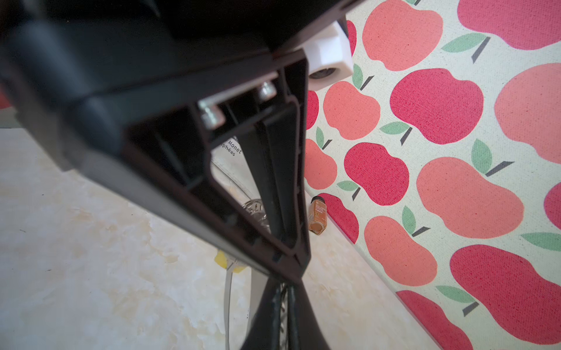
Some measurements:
point (283, 165) depth:
7.9 centimeters
point (465, 112) depth from viewpoint:
42.4 centimeters
more remote of point (346, 238) and point (429, 181):
point (346, 238)
which farther point (508, 175) or point (88, 284):
point (508, 175)
point (88, 284) → point (346, 238) length:
58.2 centimeters
